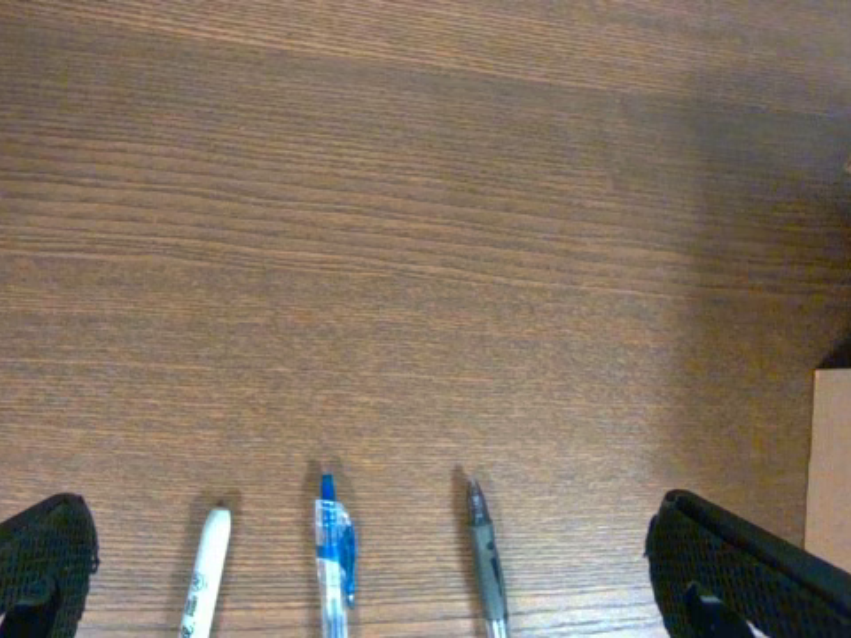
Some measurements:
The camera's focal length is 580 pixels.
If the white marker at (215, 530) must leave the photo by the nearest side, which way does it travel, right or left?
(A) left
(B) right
(A)
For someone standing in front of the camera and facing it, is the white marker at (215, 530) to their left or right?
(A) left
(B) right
(B)
